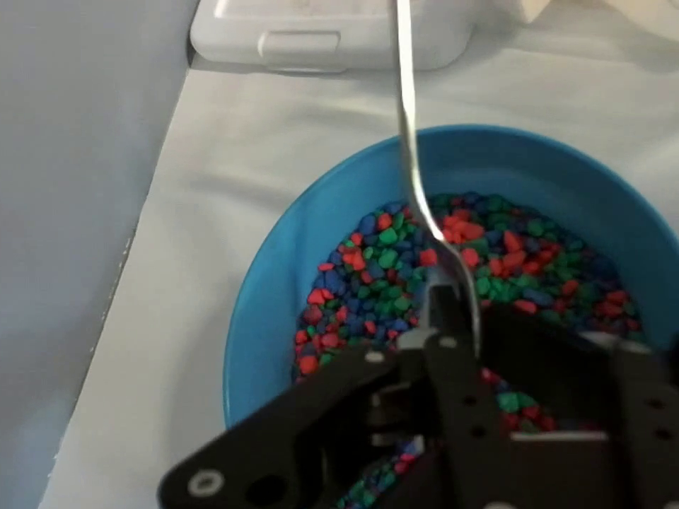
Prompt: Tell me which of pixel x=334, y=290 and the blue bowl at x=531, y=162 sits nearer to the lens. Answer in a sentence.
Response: Looking at pixel x=334, y=290 and the blue bowl at x=531, y=162, the camera sits closer to the blue bowl at x=531, y=162.

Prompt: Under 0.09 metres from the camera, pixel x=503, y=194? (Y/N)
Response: N.

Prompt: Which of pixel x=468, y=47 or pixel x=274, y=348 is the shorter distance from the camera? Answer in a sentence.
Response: Comparing pixel x=468, y=47 and pixel x=274, y=348, the smaller distance from the camera belongs to pixel x=274, y=348.

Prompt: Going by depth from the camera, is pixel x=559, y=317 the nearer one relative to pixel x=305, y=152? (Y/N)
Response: Y.

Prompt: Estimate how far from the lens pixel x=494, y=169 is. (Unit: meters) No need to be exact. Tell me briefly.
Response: Pixel x=494, y=169 sits 0.20 metres from the camera.

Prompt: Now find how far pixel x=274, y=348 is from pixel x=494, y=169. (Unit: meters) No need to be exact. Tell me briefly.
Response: The straight-line distance between pixel x=494, y=169 and pixel x=274, y=348 is 0.12 metres.

